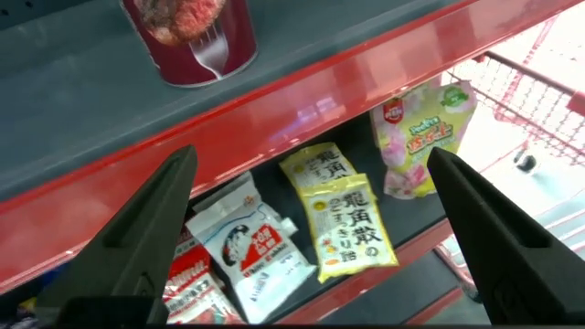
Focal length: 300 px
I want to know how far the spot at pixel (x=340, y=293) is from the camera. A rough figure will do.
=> approximately 504 mm
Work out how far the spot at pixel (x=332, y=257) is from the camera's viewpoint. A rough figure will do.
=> approximately 504 mm
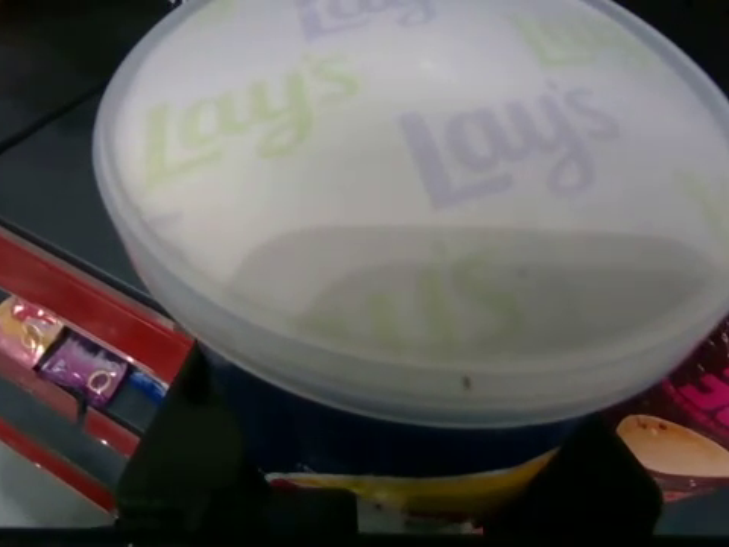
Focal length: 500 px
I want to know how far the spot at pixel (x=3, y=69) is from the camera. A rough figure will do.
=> approximately 414 mm
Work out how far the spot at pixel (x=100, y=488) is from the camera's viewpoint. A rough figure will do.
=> approximately 934 mm
